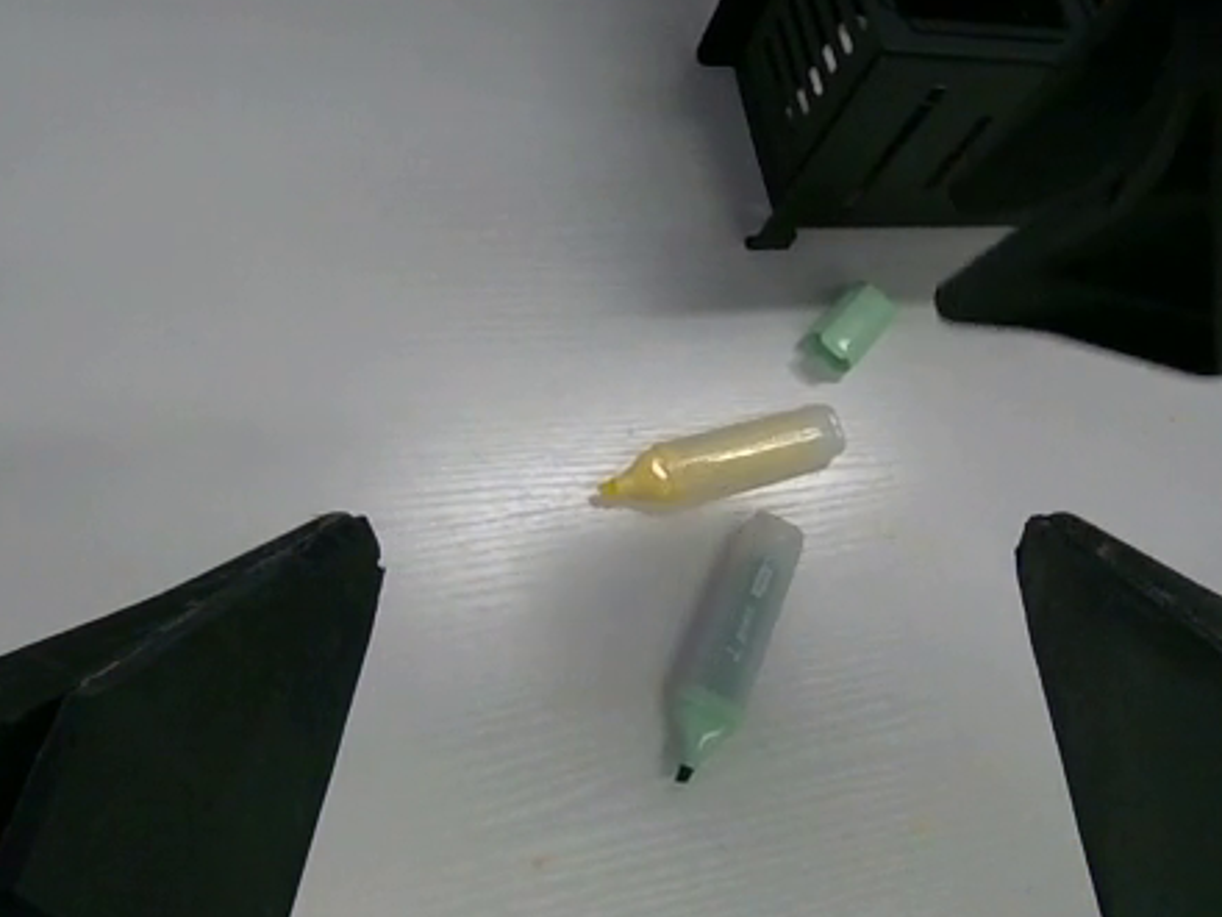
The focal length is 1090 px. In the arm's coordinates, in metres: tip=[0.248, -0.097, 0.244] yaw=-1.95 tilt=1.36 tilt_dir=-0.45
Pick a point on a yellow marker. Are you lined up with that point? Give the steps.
Yellow marker: at (740, 457)
Spot straight below the gripper: (472, 774)
Offset right in the image ~ 0.087 m
Offset up in the image ~ 0.120 m
Image right, in the arm's axes = (cos(yaw), sin(yaw)) = (cos(-1.95), sin(-1.95)) = (-0.370, -0.929)
Image up, in the arm's axes = (-sin(yaw), cos(yaw)) = (0.929, -0.370)
Move = offset right * image right + offset up * image up = 0.087 * (-0.370, -0.929) + 0.120 * (0.929, -0.370) = (0.079, -0.125) m
Goal = tip + move = (0.248, -0.097) + (0.079, -0.125) = (0.327, -0.222) m
Distance to move = sqrt(0.079**2 + (-0.125)**2) = 0.148 m
Lined up (within 0.02 m)? 0.148 >= 0.02, so no
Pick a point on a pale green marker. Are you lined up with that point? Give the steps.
Pale green marker: at (751, 579)
Spot straight below the gripper: (472, 774)
Offset right in the image ~ 0.092 m
Offset up in the image ~ 0.072 m
Image right, in the arm's axes = (cos(yaw), sin(yaw)) = (cos(-1.95), sin(-1.95)) = (-0.370, -0.929)
Image up, in the arm's axes = (-sin(yaw), cos(yaw)) = (0.929, -0.370)
Move = offset right * image right + offset up * image up = 0.092 * (-0.370, -0.929) + 0.072 * (0.929, -0.370) = (0.033, -0.112) m
Goal = tip + move = (0.248, -0.097) + (0.033, -0.112) = (0.281, -0.209) m
Distance to move = sqrt(0.033**2 + (-0.112)**2) = 0.117 m
Lined up (within 0.02 m)? 0.117 >= 0.02, so no
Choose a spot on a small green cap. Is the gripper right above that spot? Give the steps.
Small green cap: at (862, 315)
Spot straight below the gripper: (472, 774)
Offset right in the image ~ 0.139 m
Offset up in the image ~ 0.189 m
Image right, in the arm's axes = (cos(yaw), sin(yaw)) = (cos(-1.95), sin(-1.95)) = (-0.370, -0.929)
Image up, in the arm's axes = (-sin(yaw), cos(yaw)) = (0.929, -0.370)
Move = offset right * image right + offset up * image up = 0.139 * (-0.370, -0.929) + 0.189 * (0.929, -0.370) = (0.124, -0.199) m
Goal = tip + move = (0.248, -0.097) + (0.124, -0.199) = (0.372, -0.296) m
Distance to move = sqrt(0.124**2 + (-0.199)**2) = 0.234 m
Lined up (within 0.02 m)? 0.234 >= 0.02, so no
